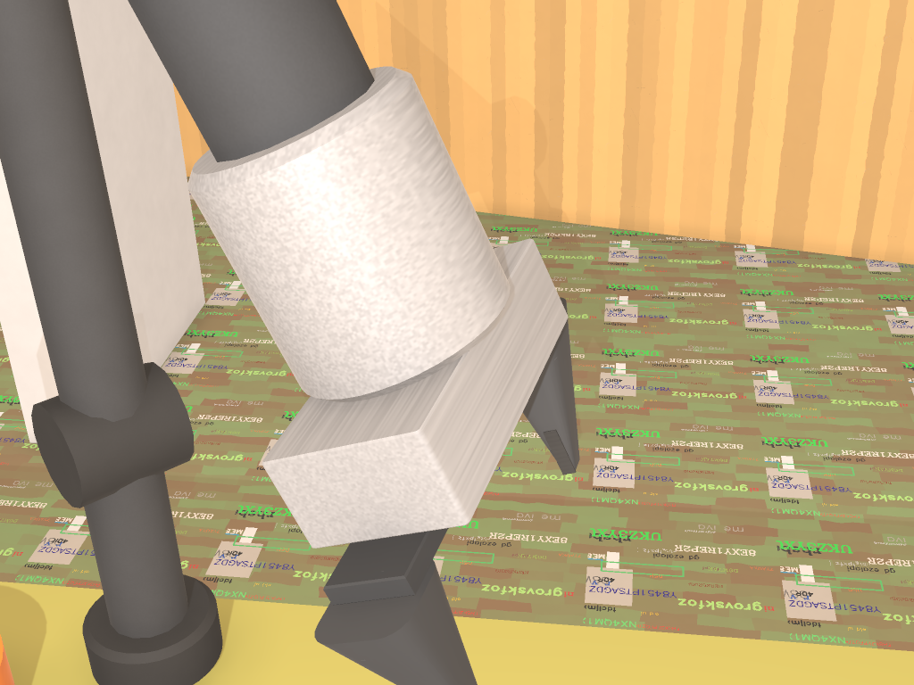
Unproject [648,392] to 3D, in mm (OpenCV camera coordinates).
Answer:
(370, 96, 2308)

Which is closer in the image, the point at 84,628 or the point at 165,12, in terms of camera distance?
the point at 165,12

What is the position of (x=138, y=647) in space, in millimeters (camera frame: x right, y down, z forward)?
(-175, 168, 659)

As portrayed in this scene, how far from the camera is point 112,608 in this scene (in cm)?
66.0

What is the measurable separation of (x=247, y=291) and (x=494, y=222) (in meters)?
2.750

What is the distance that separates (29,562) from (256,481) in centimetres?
39.2

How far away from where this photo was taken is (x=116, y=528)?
62.7cm

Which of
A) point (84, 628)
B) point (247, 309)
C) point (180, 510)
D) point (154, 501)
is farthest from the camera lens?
point (247, 309)

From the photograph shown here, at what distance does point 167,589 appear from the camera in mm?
659

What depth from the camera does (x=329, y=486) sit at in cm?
29.0

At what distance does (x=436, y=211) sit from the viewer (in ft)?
0.941

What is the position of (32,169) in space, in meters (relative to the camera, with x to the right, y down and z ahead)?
(-0.190, -0.078, 0.536)

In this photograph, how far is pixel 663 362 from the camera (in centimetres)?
240.4

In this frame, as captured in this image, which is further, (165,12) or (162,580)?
(162,580)

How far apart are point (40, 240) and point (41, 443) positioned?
0.124 m

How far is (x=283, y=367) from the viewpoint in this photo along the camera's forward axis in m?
2.426

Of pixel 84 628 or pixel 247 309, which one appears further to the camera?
pixel 247 309

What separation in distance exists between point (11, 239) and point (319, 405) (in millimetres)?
1839

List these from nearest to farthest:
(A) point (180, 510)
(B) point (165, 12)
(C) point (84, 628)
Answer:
(B) point (165, 12) < (C) point (84, 628) < (A) point (180, 510)

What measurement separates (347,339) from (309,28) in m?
0.073

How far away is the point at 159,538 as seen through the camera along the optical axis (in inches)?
25.29

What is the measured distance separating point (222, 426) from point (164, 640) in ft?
5.262

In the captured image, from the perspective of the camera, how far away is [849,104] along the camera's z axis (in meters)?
2.638
